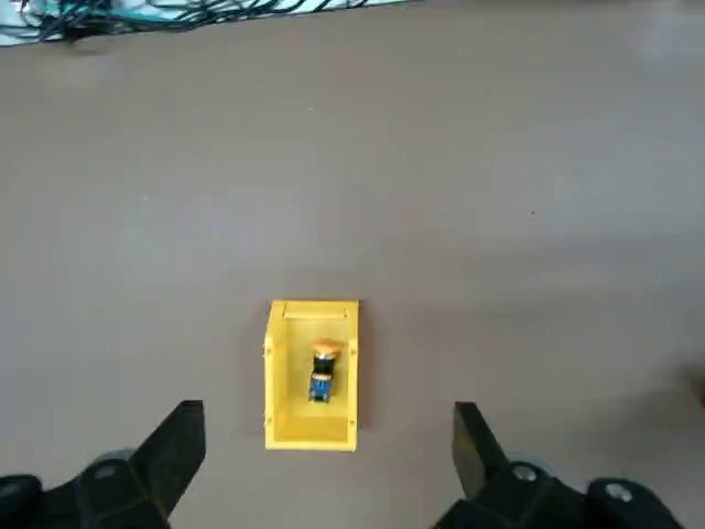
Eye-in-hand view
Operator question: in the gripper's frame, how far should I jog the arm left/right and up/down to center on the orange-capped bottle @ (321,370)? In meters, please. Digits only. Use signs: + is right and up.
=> -0.043, -0.133
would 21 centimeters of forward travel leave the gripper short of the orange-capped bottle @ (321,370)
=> yes
